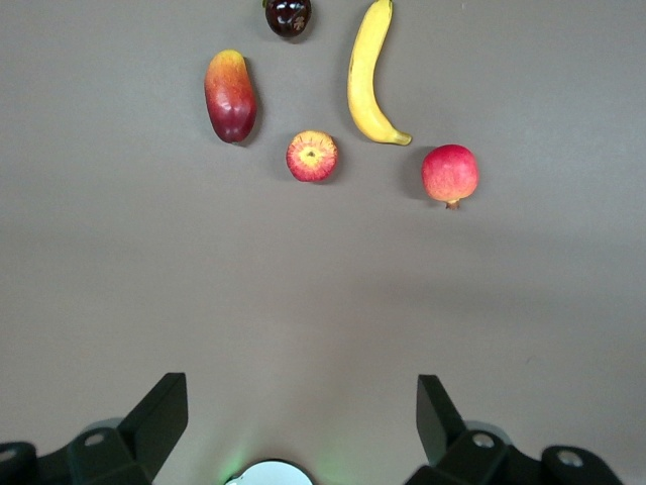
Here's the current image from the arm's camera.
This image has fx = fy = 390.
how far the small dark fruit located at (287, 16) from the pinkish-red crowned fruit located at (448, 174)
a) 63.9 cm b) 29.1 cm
b
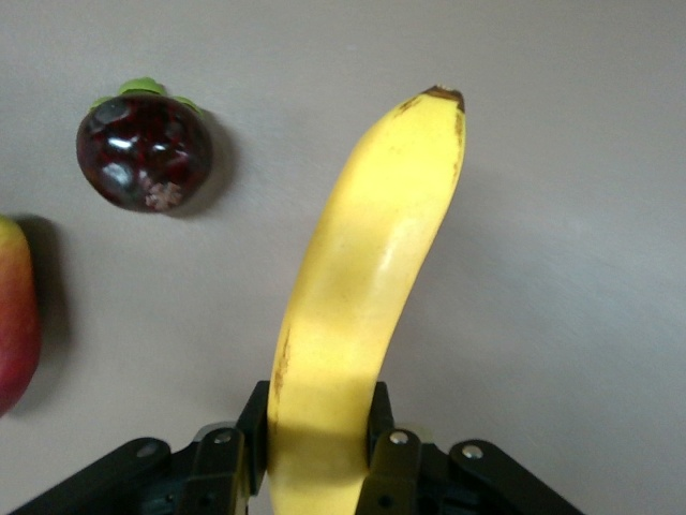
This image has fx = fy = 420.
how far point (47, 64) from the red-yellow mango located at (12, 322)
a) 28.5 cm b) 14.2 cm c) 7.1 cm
b
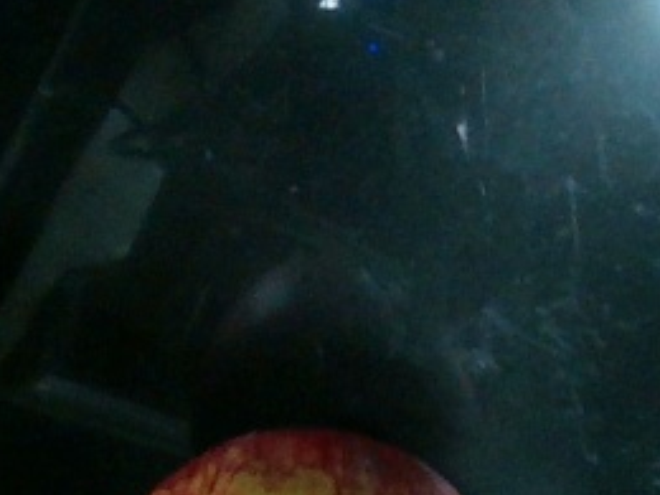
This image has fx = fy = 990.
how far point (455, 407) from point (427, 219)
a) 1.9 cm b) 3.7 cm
b
